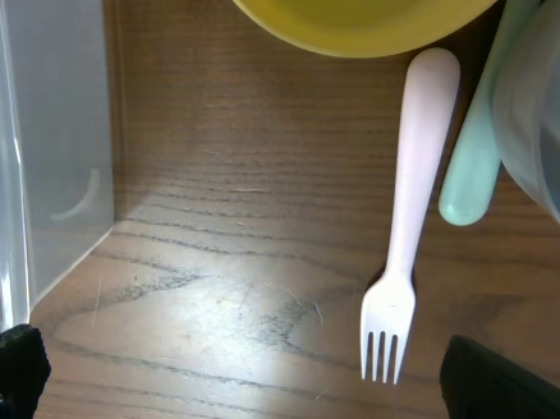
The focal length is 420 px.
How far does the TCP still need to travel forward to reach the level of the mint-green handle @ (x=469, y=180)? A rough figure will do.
About 10 centimetres along the axis.
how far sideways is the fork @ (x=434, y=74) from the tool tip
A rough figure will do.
8 centimetres to the right, approximately.
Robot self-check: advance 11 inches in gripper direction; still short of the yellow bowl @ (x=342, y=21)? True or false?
False.
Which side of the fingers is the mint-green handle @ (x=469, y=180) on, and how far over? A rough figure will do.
Just about 10 centimetres to the right.
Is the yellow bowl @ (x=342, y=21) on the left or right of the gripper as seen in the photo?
The yellow bowl @ (x=342, y=21)? right.
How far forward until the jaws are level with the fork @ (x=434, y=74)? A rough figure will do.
Roughly 11 centimetres ahead of the tips.
